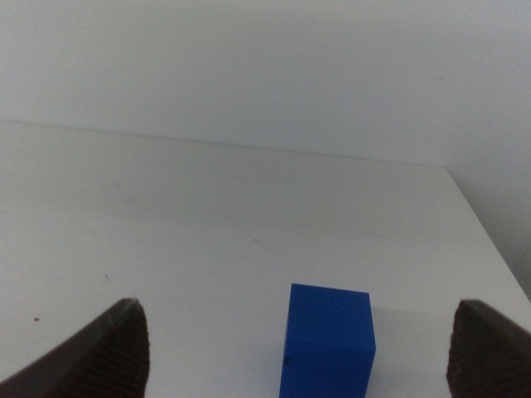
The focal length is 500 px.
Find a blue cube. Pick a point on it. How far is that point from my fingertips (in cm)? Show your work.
Where the fingertips would meet: at (298, 336), depth ≈ 11.9 cm
Blue cube: at (331, 346), depth ≈ 26.3 cm
Forward = object depth - fingertip depth = 26.3 - 11.9 = 14.4 cm
Right of the fingertips ≈ 2.6 cm
Down from the fingertips ≈ 4.4 cm
Distance = √(forward² + right² + down²) = √(14.4² + 2.6² + 4.4²) = 15.3 cm
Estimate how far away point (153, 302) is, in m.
0.36
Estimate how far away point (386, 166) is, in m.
0.64
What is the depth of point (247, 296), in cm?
37.3
